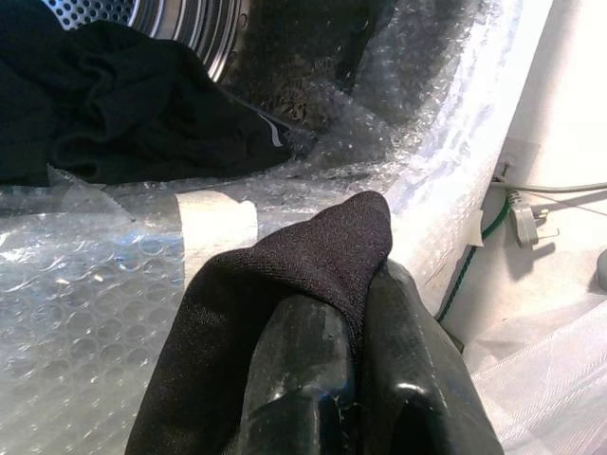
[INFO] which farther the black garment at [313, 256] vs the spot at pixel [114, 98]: The spot at pixel [114, 98]
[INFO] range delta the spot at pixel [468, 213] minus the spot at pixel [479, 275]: -243 mm
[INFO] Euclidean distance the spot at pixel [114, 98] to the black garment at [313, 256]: 238 mm
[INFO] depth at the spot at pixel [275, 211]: 183 mm
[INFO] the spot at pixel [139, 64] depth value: 275 mm
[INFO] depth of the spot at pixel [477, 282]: 531 mm
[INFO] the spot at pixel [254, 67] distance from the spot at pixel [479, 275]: 485 mm
